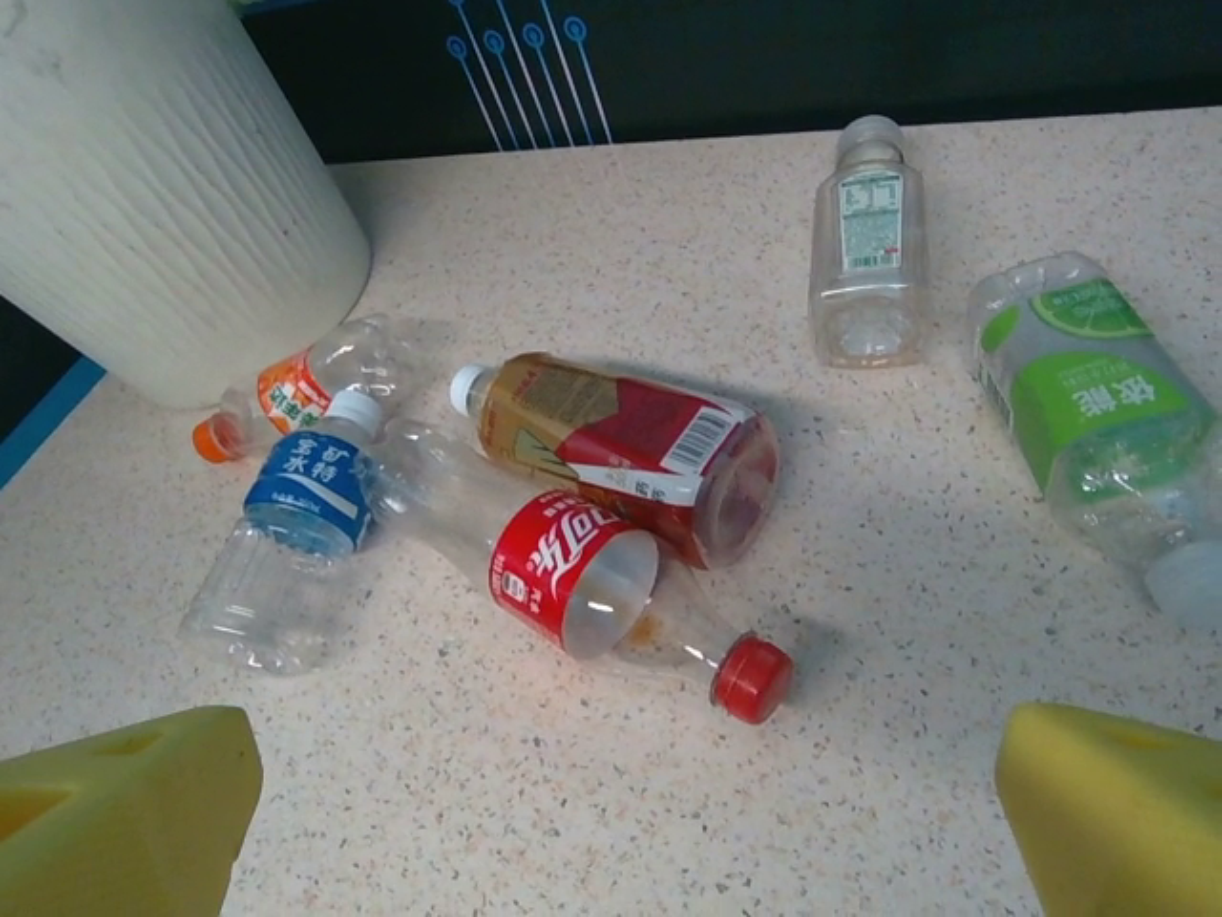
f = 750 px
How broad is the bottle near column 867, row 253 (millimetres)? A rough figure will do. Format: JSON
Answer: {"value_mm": 52}
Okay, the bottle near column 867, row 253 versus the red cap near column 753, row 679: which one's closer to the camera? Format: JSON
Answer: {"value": "red cap"}
